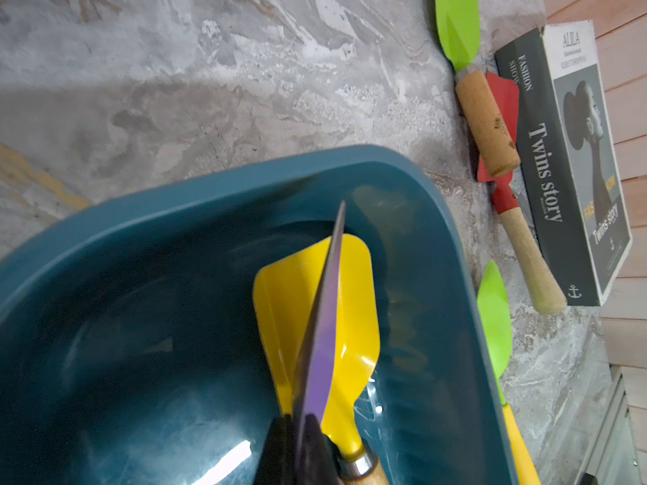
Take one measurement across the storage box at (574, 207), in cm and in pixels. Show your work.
Actual size ≈ 26.7 cm
Endpoints: (542, 29), (592, 305)
Size in the image = √((592 - 542)² + (305 - 29)²) = 280 px
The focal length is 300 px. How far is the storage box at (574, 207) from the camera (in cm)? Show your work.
Depth = focal length × actual size / size in the image = 300 × 26.7 / 280 = 28.6 cm
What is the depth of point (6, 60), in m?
0.101
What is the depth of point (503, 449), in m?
0.136
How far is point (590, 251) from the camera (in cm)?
31.3
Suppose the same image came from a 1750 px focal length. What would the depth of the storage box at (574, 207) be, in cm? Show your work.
Depth = focal length × actual size / size in the image = 1750 × 26.7 / 280 = 166.9 cm
